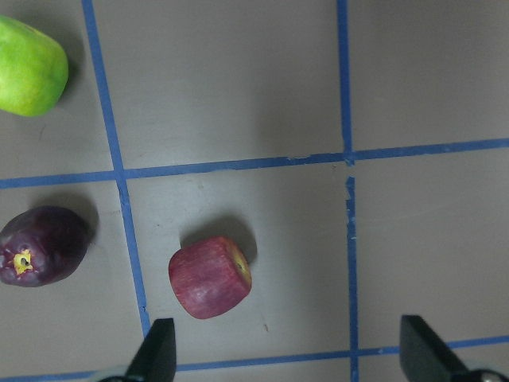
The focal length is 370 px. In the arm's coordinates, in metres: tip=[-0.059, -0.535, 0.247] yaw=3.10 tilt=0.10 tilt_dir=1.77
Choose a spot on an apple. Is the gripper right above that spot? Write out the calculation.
Apple: at (209, 272)
Where the gripper would land: (263, 198)
Offset right in the image ≈ -0.054 m
Offset up in the image ≈ -0.054 m
Image right, in the arm's axes = (cos(yaw), sin(yaw)) = (cos(3.10), sin(3.10)) = (-0.999, 0.042)
Image up, in the arm's axes = (-sin(yaw), cos(yaw)) = (-0.042, -0.999)
Move = offset right × image right + offset up × image up = -0.054 × (-0.999, 0.042) + (-0.054) × (-0.042, -0.999) = (0.056, 0.052) m
Goal = tip + move = (-0.059, -0.535) + (0.056, 0.052) = (-0.003, -0.483) m
Length of the move = √(0.056² + 0.052²) = 0.076 m
Lined up (within 0.02 m)? 0.076 ≥ 0.02, so no
